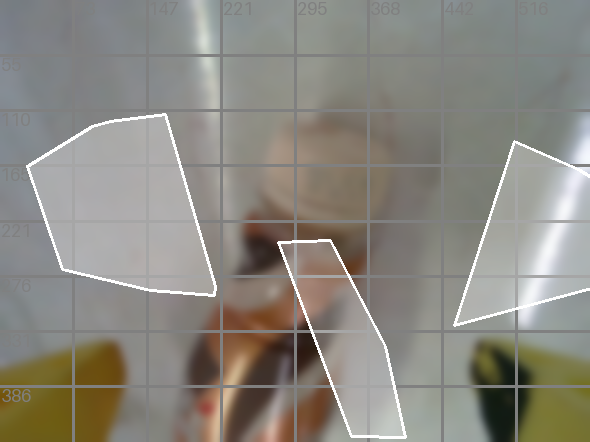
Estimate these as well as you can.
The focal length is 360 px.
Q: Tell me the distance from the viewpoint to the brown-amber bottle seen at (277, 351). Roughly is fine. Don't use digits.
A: ten centimetres
